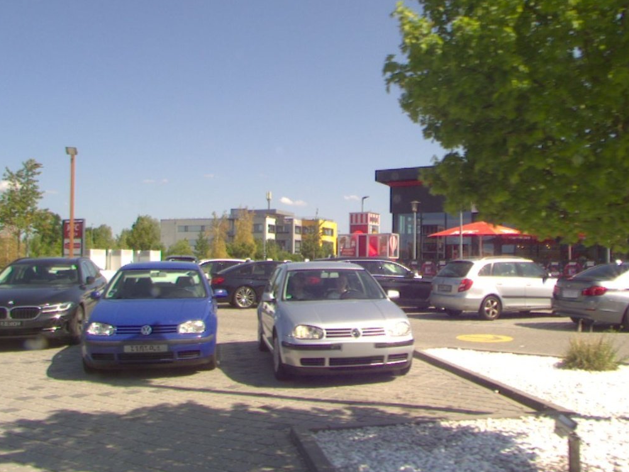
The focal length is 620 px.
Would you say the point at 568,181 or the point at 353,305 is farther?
the point at 353,305

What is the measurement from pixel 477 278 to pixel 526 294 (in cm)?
156

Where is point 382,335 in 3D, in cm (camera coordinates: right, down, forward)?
(80, 113, 717)

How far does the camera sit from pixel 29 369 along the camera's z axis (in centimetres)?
857

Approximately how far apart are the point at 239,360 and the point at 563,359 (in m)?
4.71

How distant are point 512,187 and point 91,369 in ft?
21.0

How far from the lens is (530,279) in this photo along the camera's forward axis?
1521 centimetres

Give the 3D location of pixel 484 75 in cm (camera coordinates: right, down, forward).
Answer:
(81, -73, 290)

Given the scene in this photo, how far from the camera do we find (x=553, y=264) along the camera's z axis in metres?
27.0

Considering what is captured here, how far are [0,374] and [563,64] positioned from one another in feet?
25.9

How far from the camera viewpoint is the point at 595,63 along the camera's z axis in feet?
9.46

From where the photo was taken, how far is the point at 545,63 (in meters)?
2.72

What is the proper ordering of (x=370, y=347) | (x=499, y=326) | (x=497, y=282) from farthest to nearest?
1. (x=497, y=282)
2. (x=499, y=326)
3. (x=370, y=347)

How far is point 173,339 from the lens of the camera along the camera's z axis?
7.75 m

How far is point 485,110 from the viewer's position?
290 cm

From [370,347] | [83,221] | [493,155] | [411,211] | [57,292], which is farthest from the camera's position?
[83,221]

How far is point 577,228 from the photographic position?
10.9 ft

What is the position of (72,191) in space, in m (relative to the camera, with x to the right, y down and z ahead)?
(-10.41, -1.82, 27.30)

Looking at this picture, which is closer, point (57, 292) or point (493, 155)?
point (493, 155)

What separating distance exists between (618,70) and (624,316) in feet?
35.3

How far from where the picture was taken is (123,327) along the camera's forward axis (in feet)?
25.5

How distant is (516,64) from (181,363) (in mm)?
6148

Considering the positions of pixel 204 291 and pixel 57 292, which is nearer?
pixel 204 291
